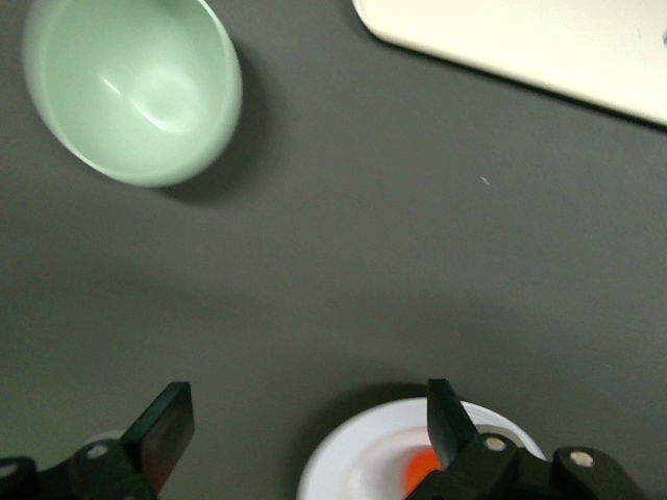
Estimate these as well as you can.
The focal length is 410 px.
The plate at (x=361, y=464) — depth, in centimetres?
~35.9cm
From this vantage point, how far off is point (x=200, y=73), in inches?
~12.0in
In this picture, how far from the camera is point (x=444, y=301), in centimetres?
~34.7cm
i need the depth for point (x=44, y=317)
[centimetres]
~36.2cm
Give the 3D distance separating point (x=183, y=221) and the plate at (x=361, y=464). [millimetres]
~264mm
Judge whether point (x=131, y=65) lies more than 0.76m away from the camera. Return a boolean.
false
